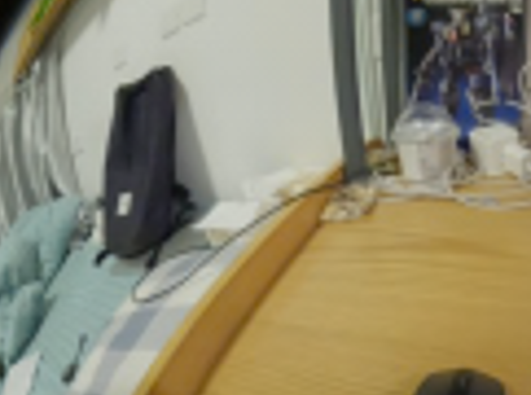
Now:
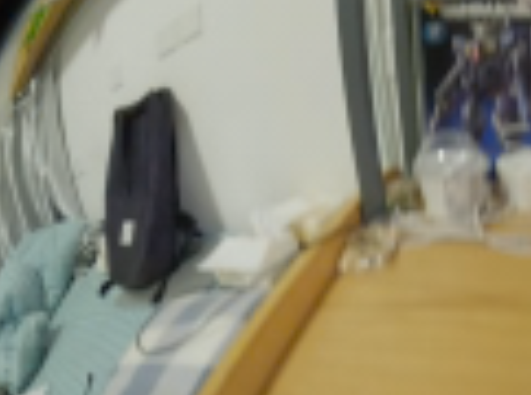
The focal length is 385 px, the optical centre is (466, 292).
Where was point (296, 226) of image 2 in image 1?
[284, 191]
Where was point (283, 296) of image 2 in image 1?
[269, 236]
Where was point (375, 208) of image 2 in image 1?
[356, 170]
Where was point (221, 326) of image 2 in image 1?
[210, 272]
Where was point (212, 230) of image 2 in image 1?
[205, 202]
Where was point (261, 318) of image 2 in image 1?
[244, 258]
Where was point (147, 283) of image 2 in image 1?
[141, 250]
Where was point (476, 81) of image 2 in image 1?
[453, 60]
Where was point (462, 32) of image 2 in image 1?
[441, 17]
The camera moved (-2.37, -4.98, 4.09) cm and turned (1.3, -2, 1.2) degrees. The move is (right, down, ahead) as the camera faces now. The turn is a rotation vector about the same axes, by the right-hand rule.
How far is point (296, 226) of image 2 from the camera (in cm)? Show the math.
Same point in image 1: (284, 191)
Lens distortion: too large to triangulate
Estimated depth ≈ 61.7 cm
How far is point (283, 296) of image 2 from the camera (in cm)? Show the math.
Same point in image 1: (269, 236)
Lens distortion: too large to triangulate
Estimated depth ≈ 33.1 cm
